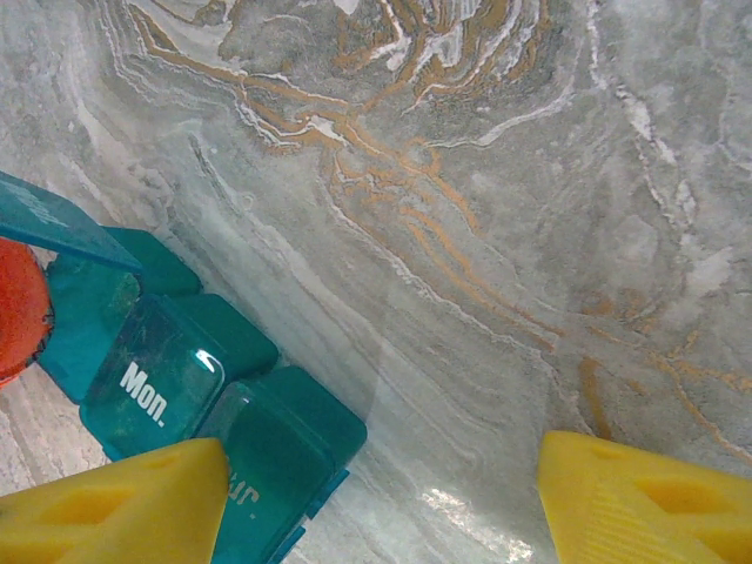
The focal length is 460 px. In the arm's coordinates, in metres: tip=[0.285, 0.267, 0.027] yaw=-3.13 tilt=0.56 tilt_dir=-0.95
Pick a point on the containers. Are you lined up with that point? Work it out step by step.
Containers: at (166, 376)
Going straight down, the gripper lands at: (401, 436)
Offset right in the image ≈ -0.045 m
Offset up in the image ≈ 0.017 m
Image right, in the arm's axes = (cos(yaw), sin(yaw)) = (cos(-3.13), sin(-3.13)) = (-1.000, -0.012)
Image up, in the arm's axes = (-sin(yaw), cos(yaw)) = (0.012, -1.000)
Move = offset right · image right + offset up · image up = -0.045 · (-1.000, -0.012) + 0.017 · (0.012, -1.000) = (0.045, -0.016) m
Goal = tip + move = (0.285, 0.267) + (0.045, -0.016) = (0.330, 0.251) m
Distance to move = √(0.045² + (-0.016)²) = 0.048 m
Lined up (within 0.02 m)? 0.048 ≥ 0.02, so no
